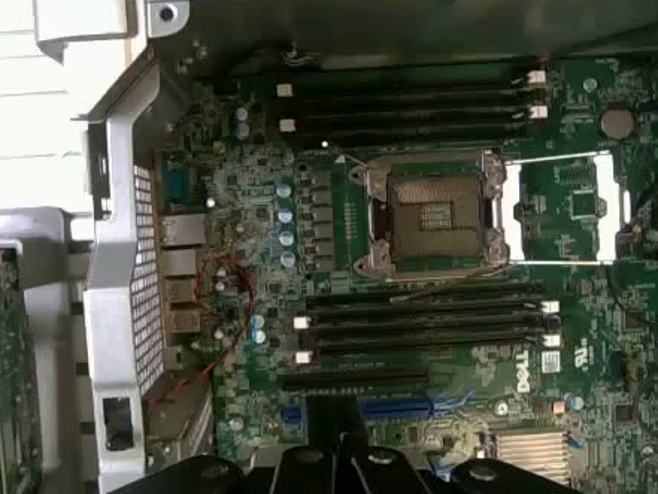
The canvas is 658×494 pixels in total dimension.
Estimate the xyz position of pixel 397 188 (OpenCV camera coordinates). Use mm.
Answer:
(41, -35, 359)

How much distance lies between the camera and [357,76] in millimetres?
357

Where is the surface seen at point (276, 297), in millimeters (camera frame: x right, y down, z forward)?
(-32, 31, 360)

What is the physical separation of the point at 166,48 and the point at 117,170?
0.162ft

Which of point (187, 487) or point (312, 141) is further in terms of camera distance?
point (312, 141)

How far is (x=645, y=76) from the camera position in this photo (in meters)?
0.374

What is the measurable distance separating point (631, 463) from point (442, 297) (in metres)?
0.163

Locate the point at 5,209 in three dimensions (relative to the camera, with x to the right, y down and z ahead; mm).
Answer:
(-206, -24, 358)

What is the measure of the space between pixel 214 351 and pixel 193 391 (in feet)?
0.137

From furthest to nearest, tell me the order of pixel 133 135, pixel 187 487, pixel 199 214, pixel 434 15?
1. pixel 199 214
2. pixel 434 15
3. pixel 133 135
4. pixel 187 487

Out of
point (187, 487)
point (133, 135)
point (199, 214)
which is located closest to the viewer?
point (187, 487)

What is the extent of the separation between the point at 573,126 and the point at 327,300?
186mm

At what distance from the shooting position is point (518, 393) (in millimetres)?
375

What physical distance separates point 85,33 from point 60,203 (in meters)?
0.190

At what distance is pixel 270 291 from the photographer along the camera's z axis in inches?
14.12

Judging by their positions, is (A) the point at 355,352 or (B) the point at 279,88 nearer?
(B) the point at 279,88

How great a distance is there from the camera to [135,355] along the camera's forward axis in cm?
20.5

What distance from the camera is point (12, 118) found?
35.8 centimetres

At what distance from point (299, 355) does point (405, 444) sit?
92 mm

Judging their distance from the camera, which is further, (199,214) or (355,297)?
(355,297)

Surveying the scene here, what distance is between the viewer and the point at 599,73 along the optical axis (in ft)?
1.221

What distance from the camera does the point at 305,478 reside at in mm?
102

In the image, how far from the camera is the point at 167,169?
341 millimetres
